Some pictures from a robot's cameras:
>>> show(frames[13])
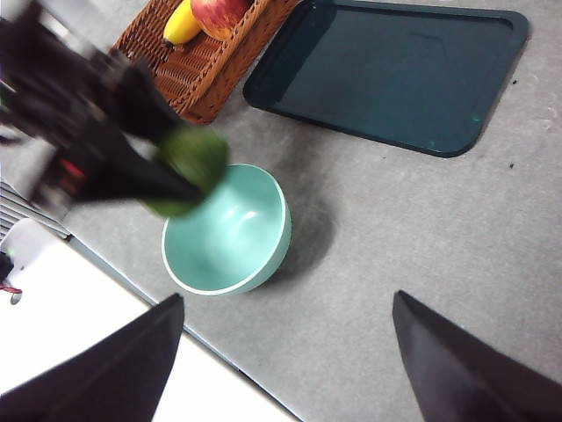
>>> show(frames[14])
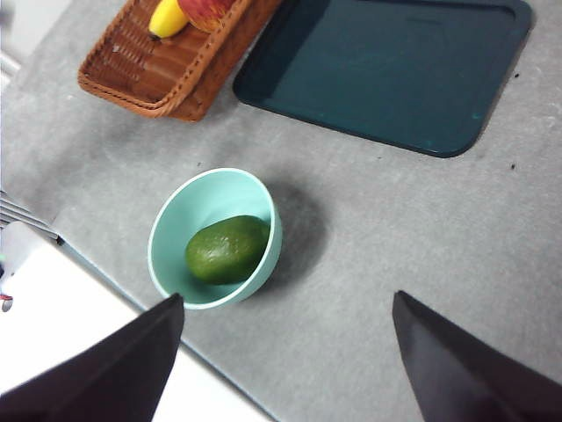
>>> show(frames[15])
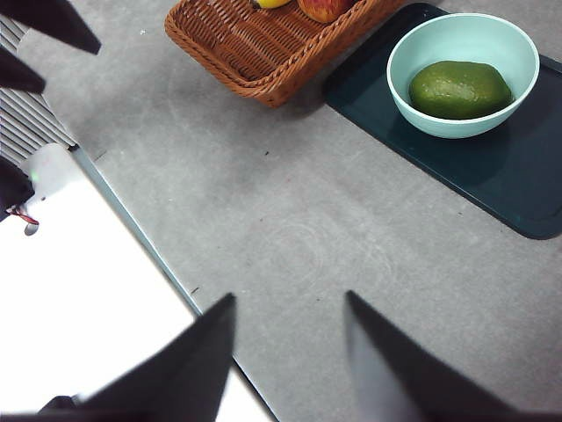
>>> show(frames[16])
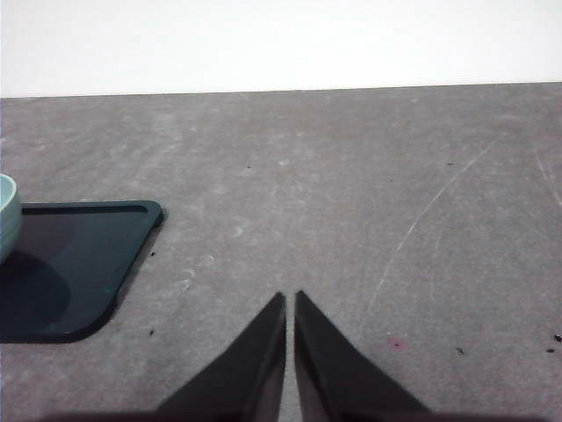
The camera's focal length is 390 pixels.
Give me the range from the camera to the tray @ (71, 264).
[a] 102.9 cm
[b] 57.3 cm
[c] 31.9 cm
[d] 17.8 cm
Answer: c
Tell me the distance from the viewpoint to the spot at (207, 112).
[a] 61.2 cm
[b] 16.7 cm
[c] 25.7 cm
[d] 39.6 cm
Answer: a
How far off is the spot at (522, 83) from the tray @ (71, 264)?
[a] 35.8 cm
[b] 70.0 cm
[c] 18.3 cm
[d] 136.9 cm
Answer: b
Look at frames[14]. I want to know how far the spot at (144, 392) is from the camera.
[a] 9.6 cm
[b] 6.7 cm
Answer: a
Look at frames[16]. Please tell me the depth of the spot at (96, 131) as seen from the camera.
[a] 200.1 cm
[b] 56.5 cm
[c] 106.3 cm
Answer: b
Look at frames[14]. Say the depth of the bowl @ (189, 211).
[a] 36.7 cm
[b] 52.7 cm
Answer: a
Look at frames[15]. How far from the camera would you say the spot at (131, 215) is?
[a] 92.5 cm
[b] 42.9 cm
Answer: b
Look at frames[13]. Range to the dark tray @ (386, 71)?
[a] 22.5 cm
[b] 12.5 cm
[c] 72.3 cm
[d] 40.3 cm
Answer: d
